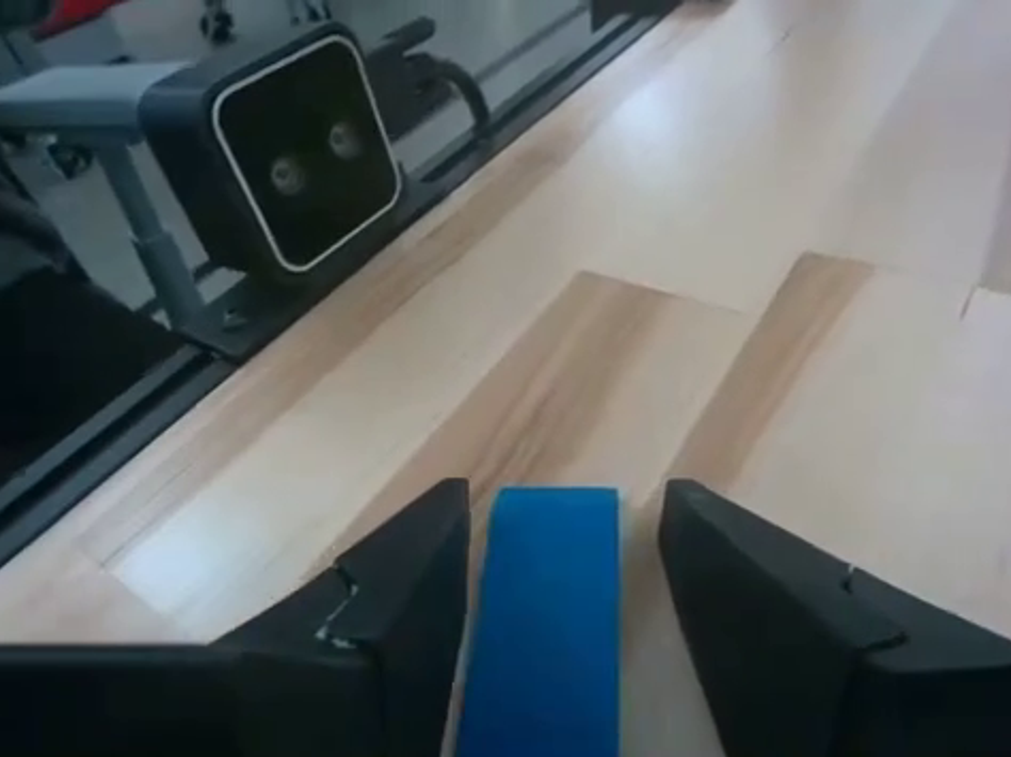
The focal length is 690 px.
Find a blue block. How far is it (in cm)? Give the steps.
Location: (557, 551)
Opposite edges: (476, 627), (619, 627)
Size in pixels = 619 - 476 = 143 px
Real size ~ 2.1 cm
Depth = focal length * real size / size in pixels = 690 * 2.1 / 143 = 10.1 cm
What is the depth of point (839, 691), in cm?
6.1
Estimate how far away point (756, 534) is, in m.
0.084
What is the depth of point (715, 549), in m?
0.086
